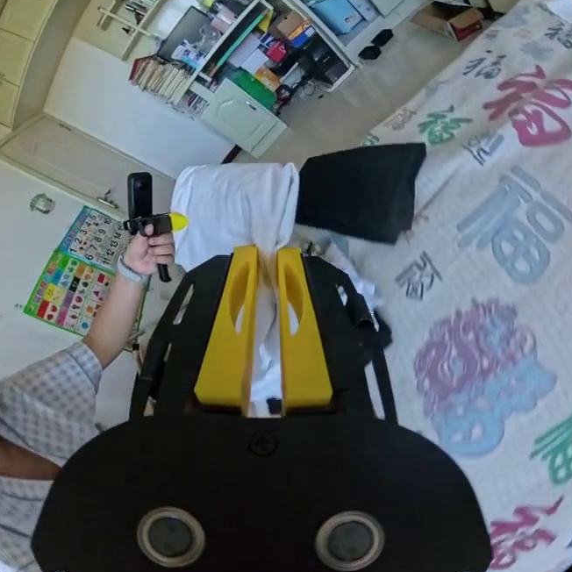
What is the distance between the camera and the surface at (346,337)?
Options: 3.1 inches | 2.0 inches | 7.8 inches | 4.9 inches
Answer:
3.1 inches
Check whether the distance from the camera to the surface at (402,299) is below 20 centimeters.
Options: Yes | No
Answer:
No
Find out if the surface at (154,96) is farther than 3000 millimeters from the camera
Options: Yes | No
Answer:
No
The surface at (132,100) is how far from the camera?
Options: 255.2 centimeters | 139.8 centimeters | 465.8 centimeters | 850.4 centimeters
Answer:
139.8 centimeters
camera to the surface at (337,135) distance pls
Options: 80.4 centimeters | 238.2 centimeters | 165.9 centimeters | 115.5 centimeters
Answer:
115.5 centimeters
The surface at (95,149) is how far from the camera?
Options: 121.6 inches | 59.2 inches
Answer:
59.2 inches
